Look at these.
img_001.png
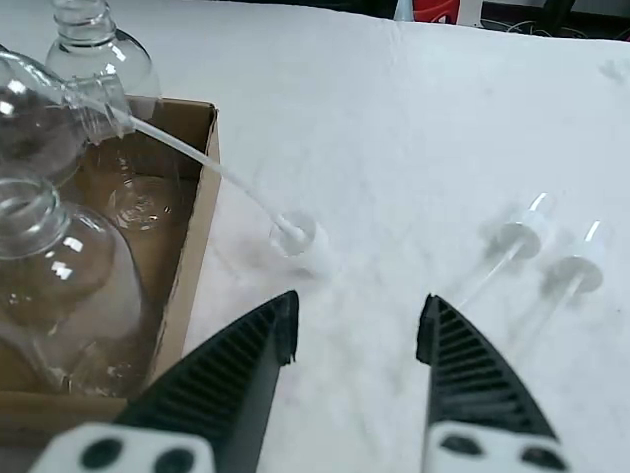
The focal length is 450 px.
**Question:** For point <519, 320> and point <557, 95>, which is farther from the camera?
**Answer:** Point <557, 95>.

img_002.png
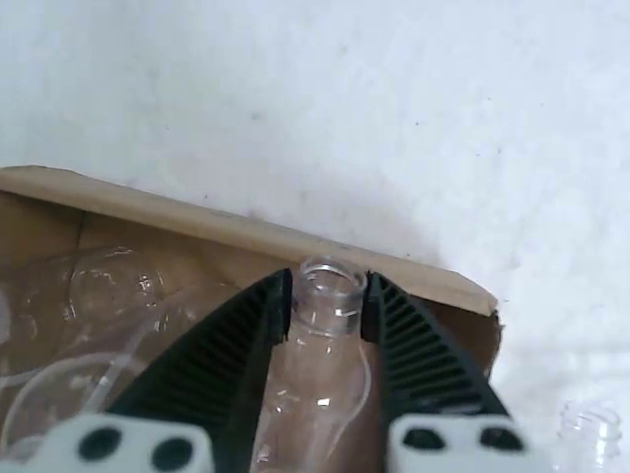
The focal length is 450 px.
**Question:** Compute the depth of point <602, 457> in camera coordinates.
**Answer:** Approximately 192 millimeters.

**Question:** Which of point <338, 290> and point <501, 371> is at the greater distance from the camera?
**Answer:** Point <501, 371>.

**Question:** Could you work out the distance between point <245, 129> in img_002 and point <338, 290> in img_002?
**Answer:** Approximately 92 millimeters.

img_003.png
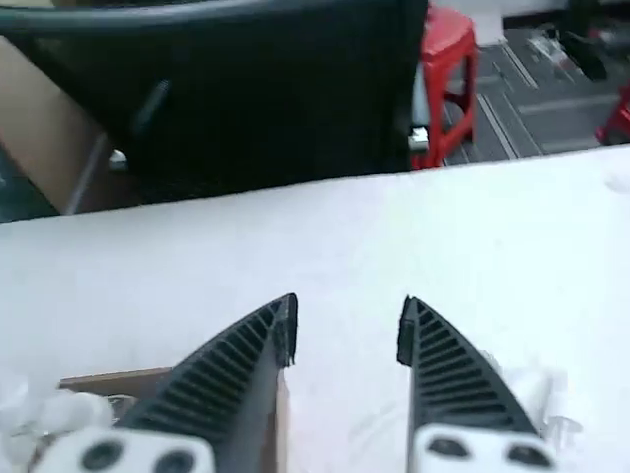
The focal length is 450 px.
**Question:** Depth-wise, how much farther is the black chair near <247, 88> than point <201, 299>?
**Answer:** Approximately 93 millimeters.

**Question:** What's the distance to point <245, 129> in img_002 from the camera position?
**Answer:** Approximately 194 millimeters.

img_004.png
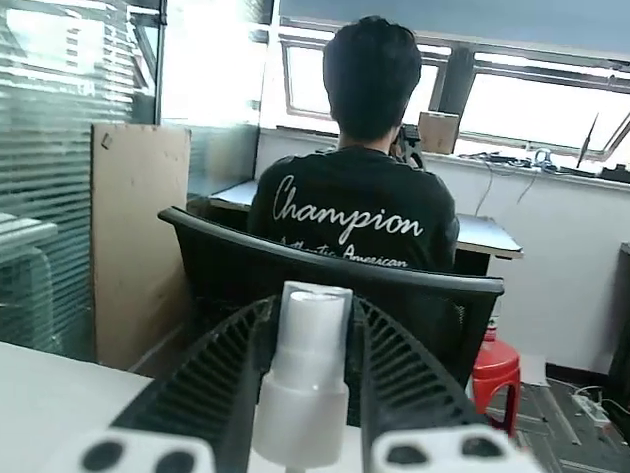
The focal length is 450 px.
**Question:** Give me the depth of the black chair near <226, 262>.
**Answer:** Approximately 633 millimeters.

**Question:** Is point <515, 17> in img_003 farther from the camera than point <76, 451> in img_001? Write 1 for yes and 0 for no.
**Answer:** 1

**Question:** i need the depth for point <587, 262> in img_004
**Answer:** Approximately 2145 millimeters.

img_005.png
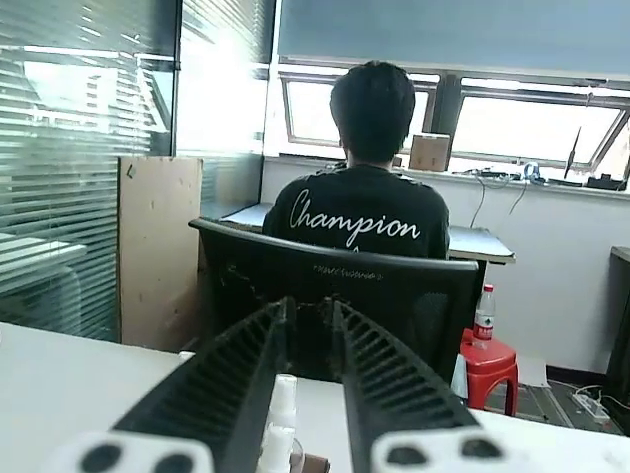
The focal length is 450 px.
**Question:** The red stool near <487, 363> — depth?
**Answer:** Approximately 1473 millimeters.

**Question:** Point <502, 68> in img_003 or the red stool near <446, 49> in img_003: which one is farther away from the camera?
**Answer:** Point <502, 68> in img_003.

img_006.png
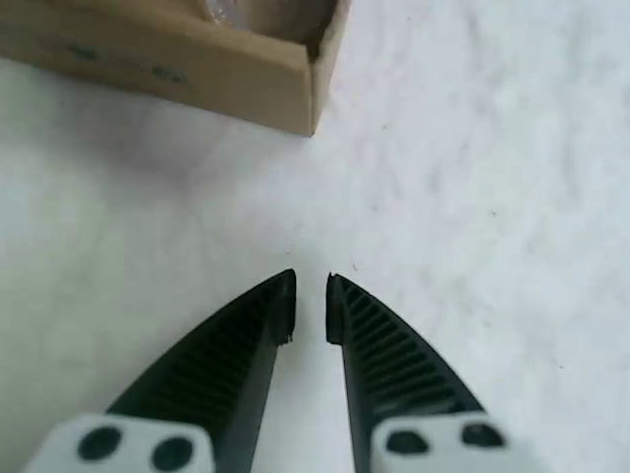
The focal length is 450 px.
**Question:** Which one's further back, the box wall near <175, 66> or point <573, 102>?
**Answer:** Point <573, 102>.

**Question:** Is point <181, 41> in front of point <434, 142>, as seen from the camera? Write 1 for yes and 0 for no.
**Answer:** 1

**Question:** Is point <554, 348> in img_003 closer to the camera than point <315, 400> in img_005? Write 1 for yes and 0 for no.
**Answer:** 1

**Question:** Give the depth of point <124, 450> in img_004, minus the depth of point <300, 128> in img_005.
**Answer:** -2355 millimeters.

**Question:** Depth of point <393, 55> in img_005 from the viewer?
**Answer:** Approximately 2179 millimeters.

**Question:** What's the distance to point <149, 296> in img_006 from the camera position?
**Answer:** Approximately 163 millimeters.

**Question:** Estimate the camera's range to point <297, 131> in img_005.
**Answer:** Approximately 2433 millimeters.

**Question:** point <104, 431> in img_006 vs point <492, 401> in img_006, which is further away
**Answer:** Point <492, 401> in img_006.

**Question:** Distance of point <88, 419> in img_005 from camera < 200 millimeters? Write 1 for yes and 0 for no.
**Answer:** 0

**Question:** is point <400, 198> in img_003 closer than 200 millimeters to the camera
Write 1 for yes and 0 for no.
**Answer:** 0

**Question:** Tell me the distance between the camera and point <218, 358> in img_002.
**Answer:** Approximately 102 millimeters.

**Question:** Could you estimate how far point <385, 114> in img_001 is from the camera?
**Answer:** Approximately 359 millimeters.

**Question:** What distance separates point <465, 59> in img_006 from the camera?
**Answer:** Approximately 173 millimeters.

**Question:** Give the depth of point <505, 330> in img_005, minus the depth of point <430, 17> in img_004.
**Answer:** 355 millimeters.

